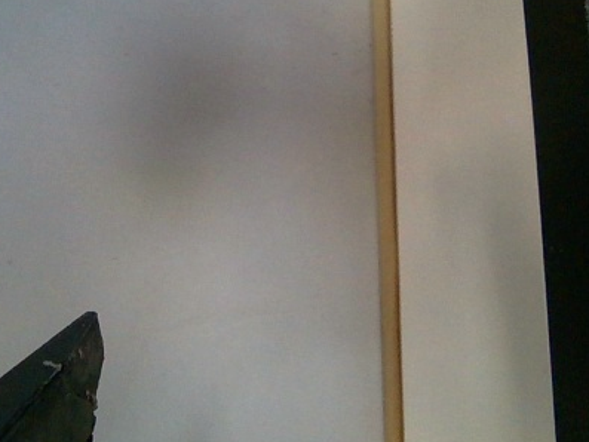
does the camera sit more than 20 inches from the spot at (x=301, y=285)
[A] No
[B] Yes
A
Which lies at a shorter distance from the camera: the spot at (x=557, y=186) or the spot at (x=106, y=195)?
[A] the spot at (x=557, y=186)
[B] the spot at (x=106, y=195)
A
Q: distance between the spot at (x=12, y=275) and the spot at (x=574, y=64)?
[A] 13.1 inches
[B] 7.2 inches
B
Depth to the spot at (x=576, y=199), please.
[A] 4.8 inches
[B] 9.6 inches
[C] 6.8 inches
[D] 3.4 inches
D
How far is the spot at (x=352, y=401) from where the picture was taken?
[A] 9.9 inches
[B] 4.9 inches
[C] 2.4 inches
A
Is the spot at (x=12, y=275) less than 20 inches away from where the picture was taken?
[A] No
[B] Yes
B
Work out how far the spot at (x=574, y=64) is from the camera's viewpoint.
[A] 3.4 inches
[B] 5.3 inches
A
